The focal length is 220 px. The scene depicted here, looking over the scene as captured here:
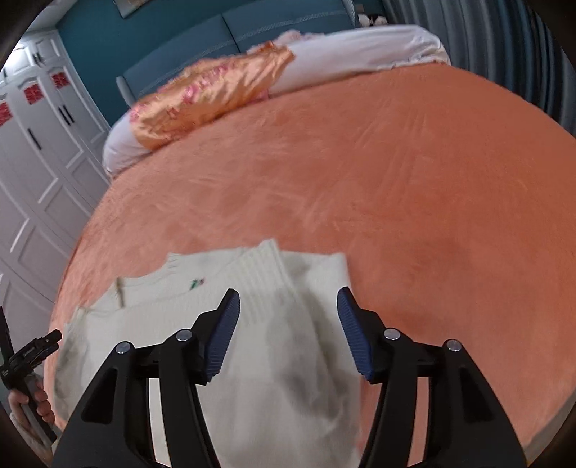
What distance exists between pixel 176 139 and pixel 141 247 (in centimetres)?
62.6

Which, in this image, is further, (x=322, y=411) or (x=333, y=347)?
(x=333, y=347)

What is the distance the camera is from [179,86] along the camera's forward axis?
66.3 centimetres

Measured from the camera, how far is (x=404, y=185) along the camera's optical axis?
9.58 inches

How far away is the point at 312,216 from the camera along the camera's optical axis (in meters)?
0.263

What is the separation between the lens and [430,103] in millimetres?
358

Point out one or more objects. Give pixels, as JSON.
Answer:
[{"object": "white wardrobe", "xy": [39, 151]}]

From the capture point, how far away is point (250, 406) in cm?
13.1

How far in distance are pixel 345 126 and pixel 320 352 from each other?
1.251 ft

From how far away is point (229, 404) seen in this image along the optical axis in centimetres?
13.5

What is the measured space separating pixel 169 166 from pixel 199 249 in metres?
0.433

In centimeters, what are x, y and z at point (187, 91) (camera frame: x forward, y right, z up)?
(65.2, -38.6, 54.1)

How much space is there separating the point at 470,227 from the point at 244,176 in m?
0.344

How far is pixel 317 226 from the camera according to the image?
250 millimetres

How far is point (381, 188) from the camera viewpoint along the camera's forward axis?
0.831 ft

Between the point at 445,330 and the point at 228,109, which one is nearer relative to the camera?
the point at 445,330

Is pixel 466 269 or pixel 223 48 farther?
pixel 223 48

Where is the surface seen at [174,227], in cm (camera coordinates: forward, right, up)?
(35.4, -20.1, 1.0)
